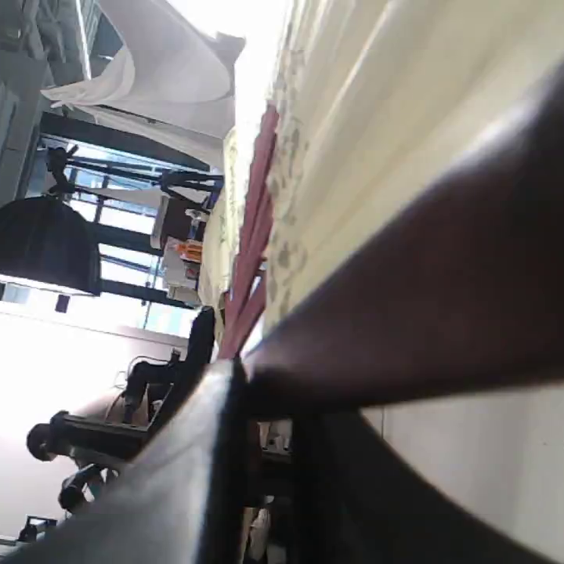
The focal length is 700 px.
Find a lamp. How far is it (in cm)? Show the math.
Pixel: (34, 249)
Endpoints: (29, 286), (46, 195)
Apparent size = sqrt((46 - 29)**2 + (286 - 195)**2) = 93 px
Real size ~ 47.7 cm
Depth = focal length * real size / apparent size = 700 * 47.7 / 93 = 359.0 cm
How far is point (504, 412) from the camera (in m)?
0.628
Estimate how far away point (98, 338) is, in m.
3.920
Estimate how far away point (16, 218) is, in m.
3.662
